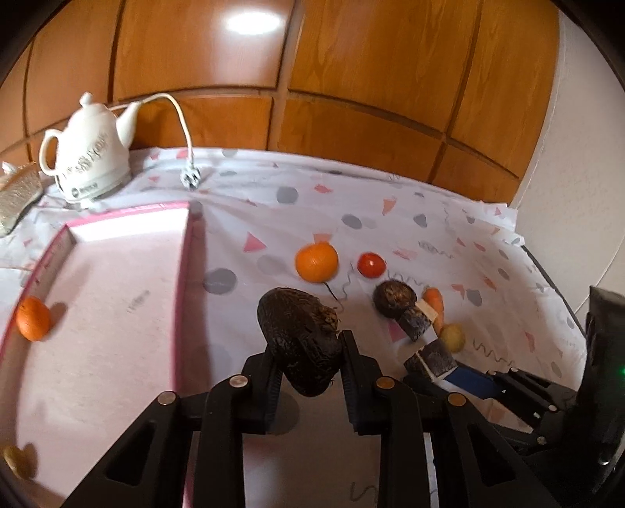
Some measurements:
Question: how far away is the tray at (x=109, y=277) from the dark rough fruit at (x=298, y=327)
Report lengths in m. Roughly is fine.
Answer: 0.20 meters.

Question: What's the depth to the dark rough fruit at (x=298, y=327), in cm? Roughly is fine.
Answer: 9 centimeters.

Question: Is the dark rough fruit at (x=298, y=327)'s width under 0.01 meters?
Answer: No.

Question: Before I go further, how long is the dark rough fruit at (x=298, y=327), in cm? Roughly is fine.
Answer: 5 centimeters.

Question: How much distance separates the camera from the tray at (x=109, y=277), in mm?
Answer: 171 millimeters.

